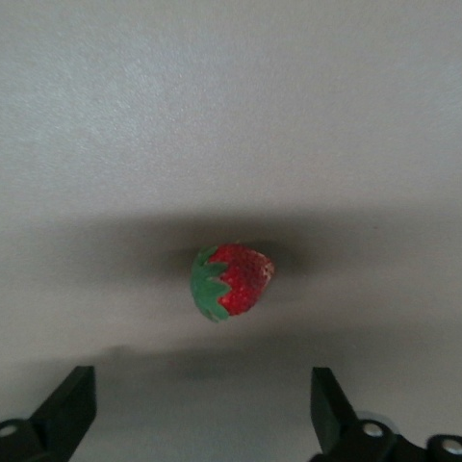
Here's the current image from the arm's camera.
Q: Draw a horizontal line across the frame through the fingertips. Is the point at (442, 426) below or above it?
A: below
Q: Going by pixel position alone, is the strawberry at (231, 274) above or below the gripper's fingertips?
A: above
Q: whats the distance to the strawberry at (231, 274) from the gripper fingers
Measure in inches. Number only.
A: 2.1
